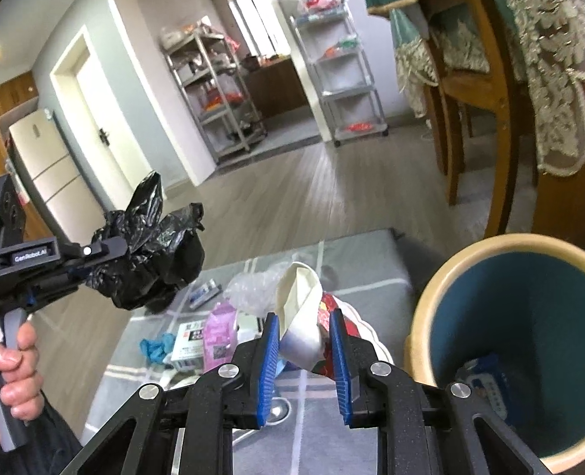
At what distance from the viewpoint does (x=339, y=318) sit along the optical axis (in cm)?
10.6

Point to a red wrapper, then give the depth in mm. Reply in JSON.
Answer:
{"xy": [327, 315], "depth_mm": 116}

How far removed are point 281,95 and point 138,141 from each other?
1.992m

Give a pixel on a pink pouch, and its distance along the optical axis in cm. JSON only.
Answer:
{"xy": [219, 328], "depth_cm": 23.7}

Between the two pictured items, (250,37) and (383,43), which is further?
(250,37)

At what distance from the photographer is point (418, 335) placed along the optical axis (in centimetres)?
19.9

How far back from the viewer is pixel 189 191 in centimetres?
208.6

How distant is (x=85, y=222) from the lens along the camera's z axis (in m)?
2.221

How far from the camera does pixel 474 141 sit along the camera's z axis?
1015 millimetres

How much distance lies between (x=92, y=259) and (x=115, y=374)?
0.310 m

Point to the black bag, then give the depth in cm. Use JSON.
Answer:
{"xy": [154, 259], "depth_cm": 16.5}

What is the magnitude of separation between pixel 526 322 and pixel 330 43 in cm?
166.6

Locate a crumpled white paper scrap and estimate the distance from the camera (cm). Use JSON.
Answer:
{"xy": [301, 311], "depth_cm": 11.3}

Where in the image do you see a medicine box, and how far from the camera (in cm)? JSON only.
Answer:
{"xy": [191, 336], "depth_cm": 28.8}

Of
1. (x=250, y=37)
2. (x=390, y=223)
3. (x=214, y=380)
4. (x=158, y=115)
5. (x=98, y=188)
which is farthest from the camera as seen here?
(x=250, y=37)

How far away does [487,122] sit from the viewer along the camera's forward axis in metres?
1.144

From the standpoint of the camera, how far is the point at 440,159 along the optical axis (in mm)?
866

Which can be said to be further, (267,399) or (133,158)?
(133,158)

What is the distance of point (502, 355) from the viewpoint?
30.0 centimetres

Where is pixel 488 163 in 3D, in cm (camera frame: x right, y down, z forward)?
(77.9, -31.4, 82.6)

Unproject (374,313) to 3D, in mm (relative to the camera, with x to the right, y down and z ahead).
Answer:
(90, 83, 274)

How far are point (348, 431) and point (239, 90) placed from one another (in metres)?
2.870

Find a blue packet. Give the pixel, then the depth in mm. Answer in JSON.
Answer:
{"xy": [491, 388], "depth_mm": 276}
